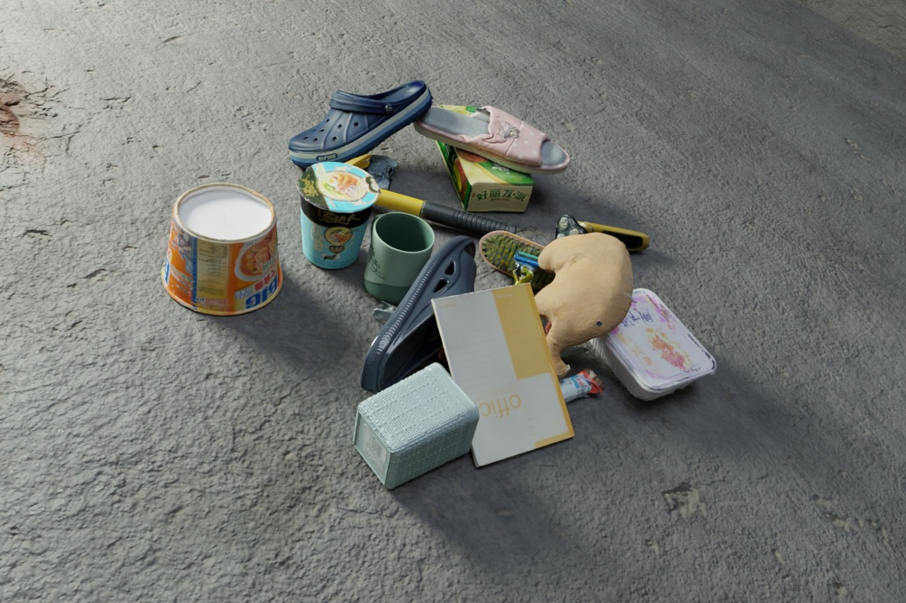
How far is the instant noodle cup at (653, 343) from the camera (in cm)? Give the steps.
Edge pixels: (633, 289), (711, 374)
Real size parallel to the image plane ≈ 16.2 cm
Size in pixels = √((711 − 633)² + (374 − 289)²) = 115 px
Focal length ≈ 790 px
Distance from the camera = focal length × real size / size in pixels = 790 × 16.2 / 115 = 111.3 cm
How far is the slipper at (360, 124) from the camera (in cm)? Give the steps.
Edge pixels: (295, 164), (421, 81)
Real size parallel to the image plane ≈ 24.1 cm
Size in pixels = √((421 − 295)² + (164 − 81)²) = 151 px
Distance from the camera = focal length × real size / size in pixels = 790 × 24.1 / 151 = 126.1 cm
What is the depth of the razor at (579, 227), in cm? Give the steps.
Edge pixels: (555, 226), (649, 243)
Real size parallel to the image plane ≈ 15.6 cm
Size in pixels = √((649 − 555)² + (243 − 226)²) = 96 px
Distance from the camera = focal length × real size / size in pixels = 790 × 15.6 / 96 = 128.4 cm
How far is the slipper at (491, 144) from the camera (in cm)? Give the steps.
Edge pixels: (428, 110), (569, 162)
Real size parallel to the image plane ≈ 25.1 cm
Size in pixels = √((569 − 428)² + (162 − 110)²) = 150 px
Distance from the camera = focal length × real size / size in pixels = 790 × 25.1 / 150 = 132.2 cm
